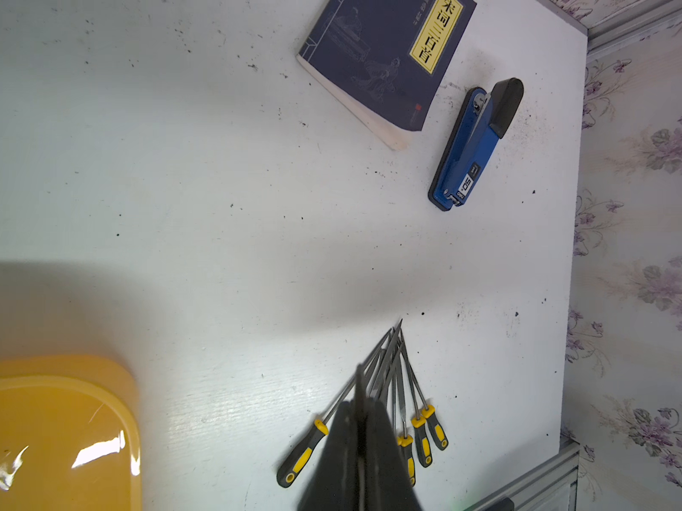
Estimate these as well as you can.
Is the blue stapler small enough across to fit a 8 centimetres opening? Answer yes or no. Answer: yes
